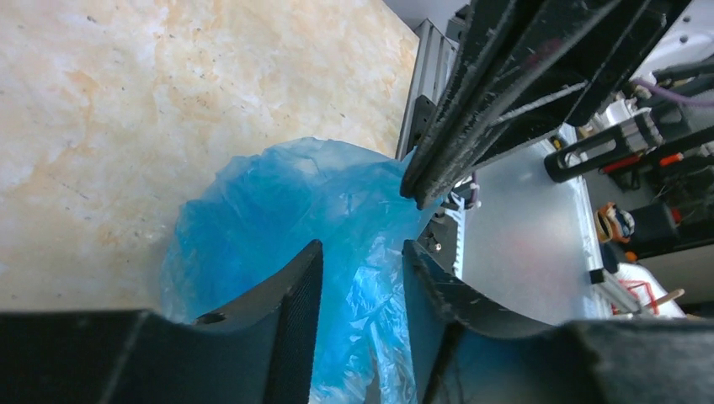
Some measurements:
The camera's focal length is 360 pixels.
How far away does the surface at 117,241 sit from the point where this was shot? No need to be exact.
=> I'd say 23 cm.
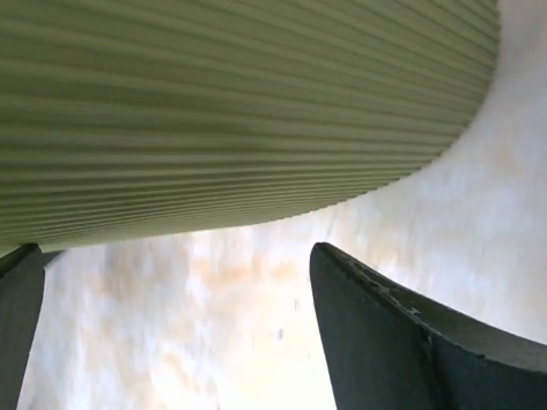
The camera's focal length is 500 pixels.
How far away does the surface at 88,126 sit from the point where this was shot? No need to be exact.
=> I'd say 9 cm.
